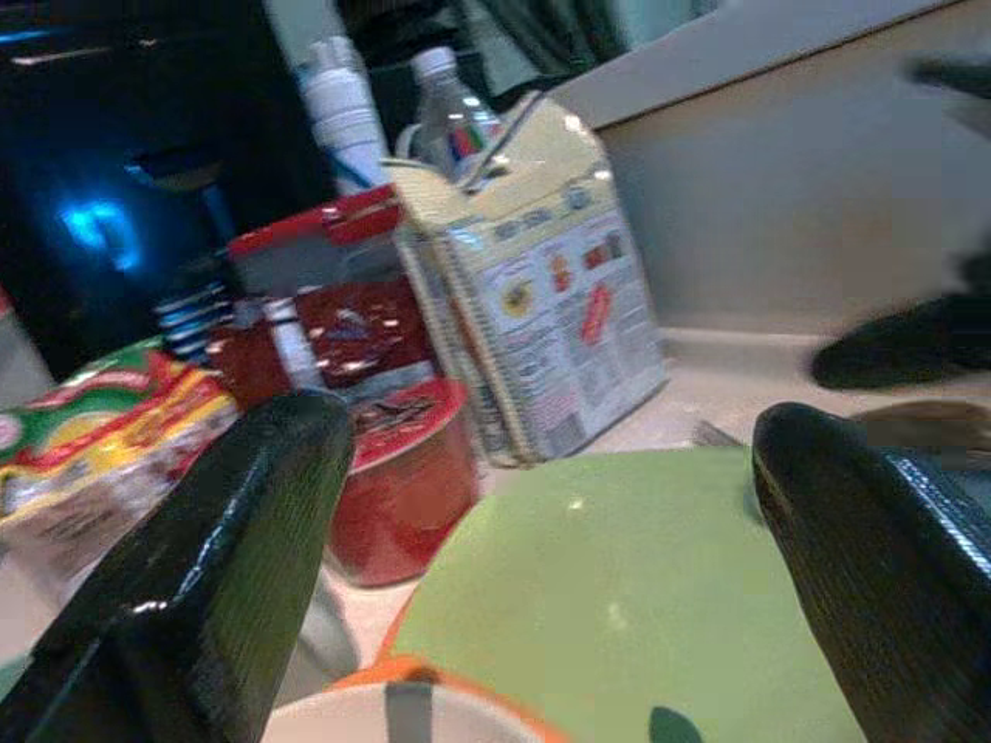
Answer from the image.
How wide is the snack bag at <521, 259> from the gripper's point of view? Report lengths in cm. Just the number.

15.5

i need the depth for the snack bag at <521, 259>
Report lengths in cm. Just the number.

40.1

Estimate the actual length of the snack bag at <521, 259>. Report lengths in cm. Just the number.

21.9

